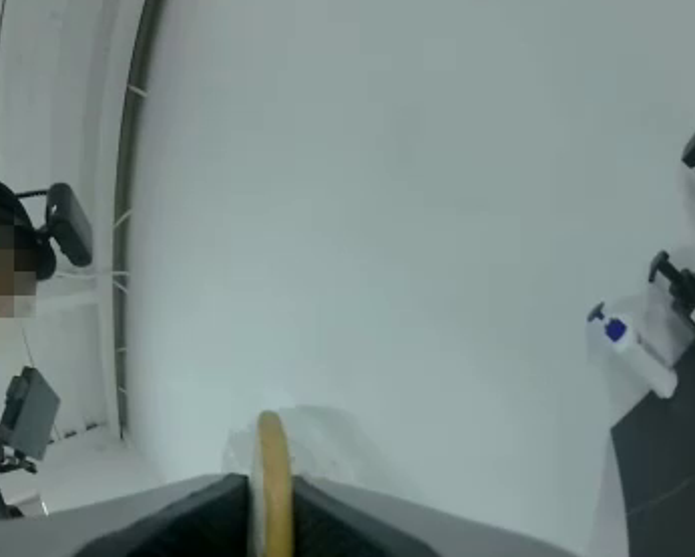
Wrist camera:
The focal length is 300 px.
Given pixel (201, 181) and pixel (370, 417), return the one farther from the camera.
I'd go with pixel (201, 181).
Does the camera see pixel (213, 208) at a greater distance than pixel (141, 375)? Reply YES or NO.
NO
How far does the camera sit from pixel (131, 286) in cm? Roughly is fine.
155cm from the camera.
Who's farther from the camera here, pixel (390, 370) or pixel (153, 427)?
Pixel (153, 427) is deeper.
Measure how far pixel (201, 181) and pixel (370, 417) are from each other. Answer in cm. Roughly is fine.
94cm or so.
